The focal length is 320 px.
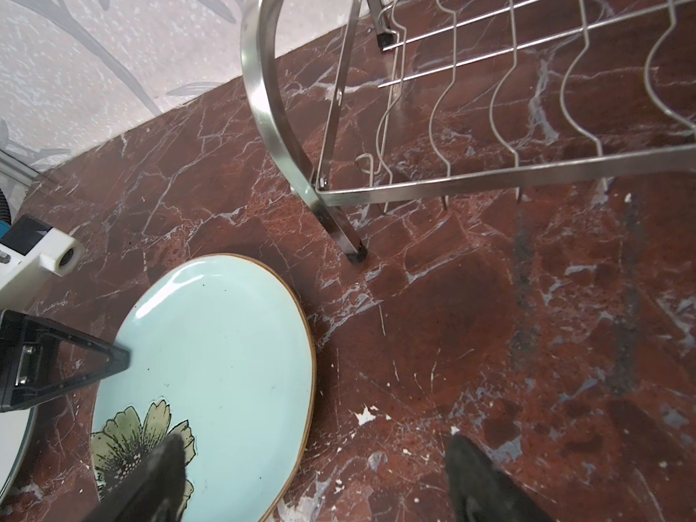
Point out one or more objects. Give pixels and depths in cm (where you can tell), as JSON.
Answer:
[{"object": "dish rack", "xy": [458, 174]}, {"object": "pale green plate", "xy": [223, 349], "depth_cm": 24.8}]

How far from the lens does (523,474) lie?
6.62 inches

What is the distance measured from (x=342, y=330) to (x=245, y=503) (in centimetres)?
12.1

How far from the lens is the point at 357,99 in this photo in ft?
1.059

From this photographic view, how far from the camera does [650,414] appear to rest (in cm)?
16.4

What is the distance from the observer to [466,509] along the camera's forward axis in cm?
8.4

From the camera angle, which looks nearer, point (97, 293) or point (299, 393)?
point (299, 393)

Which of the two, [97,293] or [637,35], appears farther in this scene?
[97,293]

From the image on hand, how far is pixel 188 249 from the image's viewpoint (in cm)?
32.7

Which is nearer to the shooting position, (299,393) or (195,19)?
(299,393)

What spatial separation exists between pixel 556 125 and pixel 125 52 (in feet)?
1.776

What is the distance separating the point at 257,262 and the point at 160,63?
401mm

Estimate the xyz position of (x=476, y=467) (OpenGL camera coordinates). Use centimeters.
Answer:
(3.1, -4.7, -8.0)

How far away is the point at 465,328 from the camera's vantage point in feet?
0.672

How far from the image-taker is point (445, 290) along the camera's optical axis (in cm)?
21.8

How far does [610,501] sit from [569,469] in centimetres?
1.7

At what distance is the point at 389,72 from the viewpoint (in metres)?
0.321

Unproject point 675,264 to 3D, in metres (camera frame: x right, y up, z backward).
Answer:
(0.167, -0.002, -0.185)
